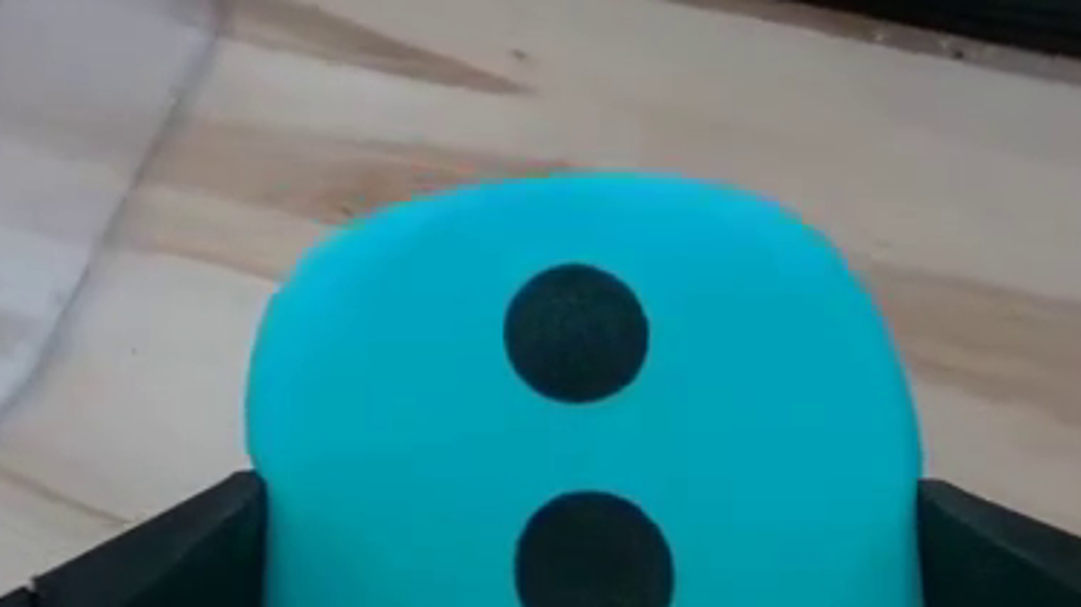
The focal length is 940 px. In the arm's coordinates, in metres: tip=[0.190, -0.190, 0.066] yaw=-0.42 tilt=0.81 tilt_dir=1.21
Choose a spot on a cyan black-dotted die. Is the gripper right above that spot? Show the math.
Cyan black-dotted die: pixel (590, 510)
Where the gripper would land: (594, 515)
Error right in the image ~ -0.001 m
Error up in the image ~ -0.001 m
Image right, in the arm's axes = (cos(yaw), sin(yaw)) = (cos(-0.42), sin(-0.42)) = (0.913, -0.408)
Image up, in the arm's axes = (-sin(yaw), cos(yaw)) = (0.408, 0.913)
Move = error right * image right + error up * image up = -0.001 * (0.913, -0.408) + (-0.001) * (0.408, 0.913) = (-0.001, -0.001) m
Target = tip + move = (0.190, -0.190) + (-0.001, -0.001) = (0.189, -0.191) m
Distance to move = sqrt((-0.001)**2 + (-0.001)**2) = 0.001 m
Lined up (within 0.02 m)? 0.001 < 0.02, so yes
